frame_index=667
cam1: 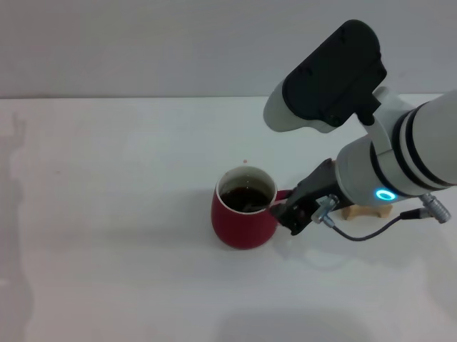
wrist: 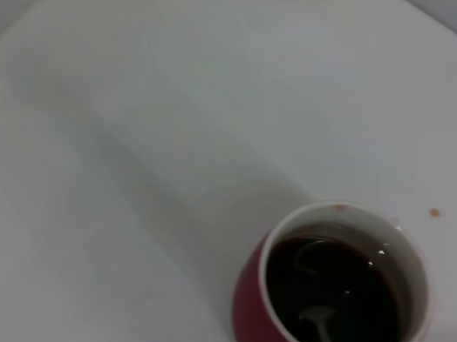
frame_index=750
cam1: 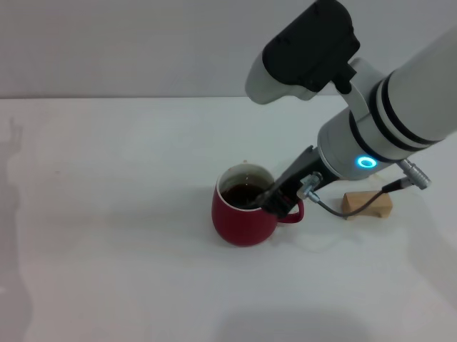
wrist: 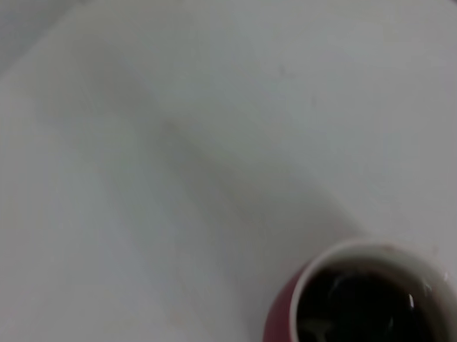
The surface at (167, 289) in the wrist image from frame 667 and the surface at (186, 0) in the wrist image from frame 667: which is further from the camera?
surface at (186, 0) in the wrist image from frame 667
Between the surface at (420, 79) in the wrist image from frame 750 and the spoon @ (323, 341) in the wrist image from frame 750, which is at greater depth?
surface at (420, 79) in the wrist image from frame 750
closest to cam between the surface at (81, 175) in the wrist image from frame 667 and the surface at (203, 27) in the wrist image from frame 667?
surface at (81, 175) in the wrist image from frame 667
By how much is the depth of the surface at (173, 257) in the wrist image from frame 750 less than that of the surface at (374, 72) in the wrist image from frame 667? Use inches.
3.4
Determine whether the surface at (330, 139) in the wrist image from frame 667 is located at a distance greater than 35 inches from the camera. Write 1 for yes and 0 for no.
0
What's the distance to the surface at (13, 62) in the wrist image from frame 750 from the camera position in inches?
15.7
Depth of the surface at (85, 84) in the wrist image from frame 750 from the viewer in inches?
15.4
